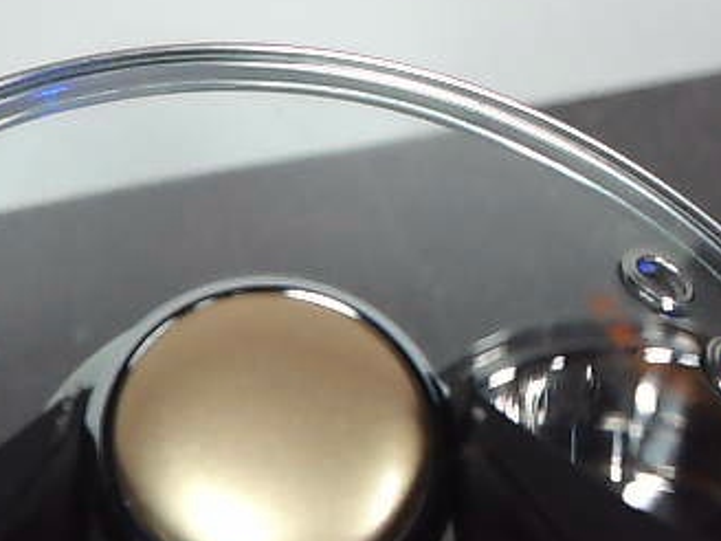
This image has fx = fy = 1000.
### What's the depth of point (669, 275) in this frame, in cm? Round it. Return JSON.
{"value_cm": 21}

### Determine the additional camera distance of point (706, 38) over point (89, 14). Answer in cm. Round it. Return JSON.
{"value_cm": 19}

### How distant is point (669, 275) from point (89, 14), in cm? Round it. Return JSON.
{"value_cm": 65}

### How far apart, point to point, are point (434, 328) and point (328, 212), in cm? Round it. Return JSON.
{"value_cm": 16}

